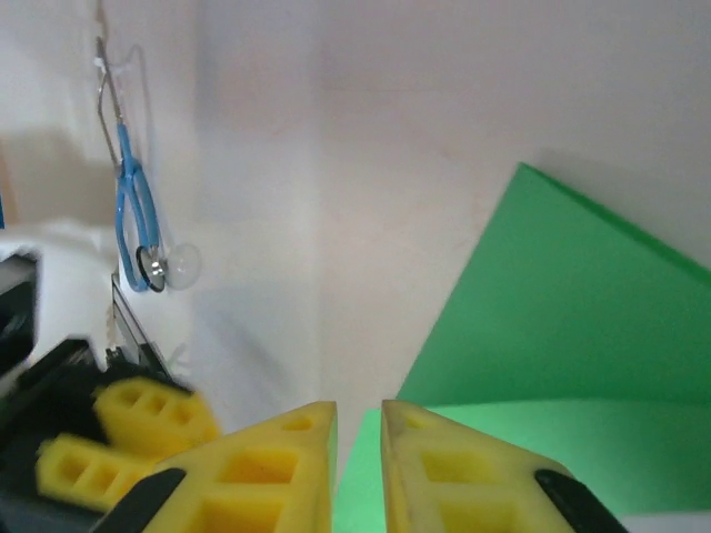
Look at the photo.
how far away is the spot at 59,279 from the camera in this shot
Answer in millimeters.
631 mm or so.
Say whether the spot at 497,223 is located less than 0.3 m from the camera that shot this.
yes
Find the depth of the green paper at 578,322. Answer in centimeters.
Close to 10.7 cm.
